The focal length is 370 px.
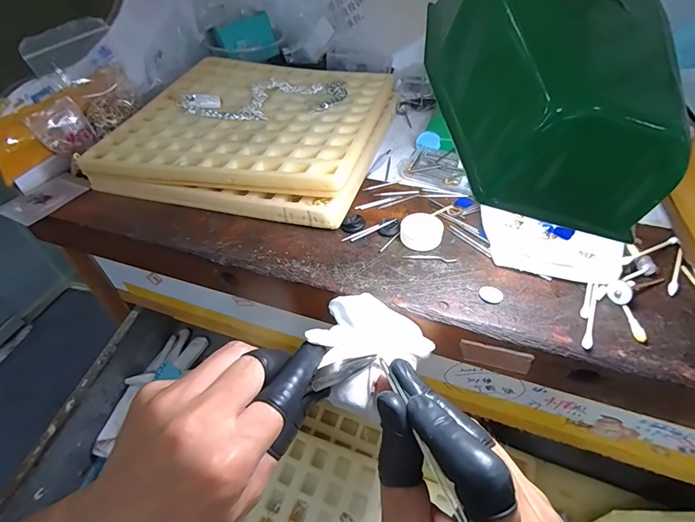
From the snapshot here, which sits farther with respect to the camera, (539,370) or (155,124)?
(155,124)

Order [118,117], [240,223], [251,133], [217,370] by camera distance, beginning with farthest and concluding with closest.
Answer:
1. [118,117]
2. [251,133]
3. [240,223]
4. [217,370]

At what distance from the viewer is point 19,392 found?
131.3 centimetres

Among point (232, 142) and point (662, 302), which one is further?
point (232, 142)

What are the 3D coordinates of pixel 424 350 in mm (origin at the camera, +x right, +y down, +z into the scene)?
(49, 58, 239)

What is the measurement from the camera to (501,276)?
267 mm

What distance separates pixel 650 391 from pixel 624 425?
0.075 metres

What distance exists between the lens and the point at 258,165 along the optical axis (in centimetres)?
31.8

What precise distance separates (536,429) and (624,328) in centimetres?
13.9

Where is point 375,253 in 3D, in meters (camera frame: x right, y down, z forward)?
(0.022, -0.006, 0.290)

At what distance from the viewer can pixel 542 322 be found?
0.778ft

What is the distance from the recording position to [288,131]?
0.365 m

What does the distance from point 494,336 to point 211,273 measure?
22.1 cm

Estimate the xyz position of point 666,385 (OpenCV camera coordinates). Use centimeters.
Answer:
(17.9, 7.0, 20.9)

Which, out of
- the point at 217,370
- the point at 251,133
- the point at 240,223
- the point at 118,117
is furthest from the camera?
the point at 118,117

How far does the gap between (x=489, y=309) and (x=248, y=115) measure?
0.307 metres

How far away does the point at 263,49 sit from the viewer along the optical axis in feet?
1.713

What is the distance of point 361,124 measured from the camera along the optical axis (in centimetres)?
36.9

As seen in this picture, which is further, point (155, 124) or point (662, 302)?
point (155, 124)

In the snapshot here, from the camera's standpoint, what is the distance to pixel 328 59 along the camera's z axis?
0.505 meters

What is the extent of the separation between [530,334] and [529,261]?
6.0 centimetres

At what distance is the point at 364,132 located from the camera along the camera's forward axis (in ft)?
1.167

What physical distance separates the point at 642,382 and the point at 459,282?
0.385 feet
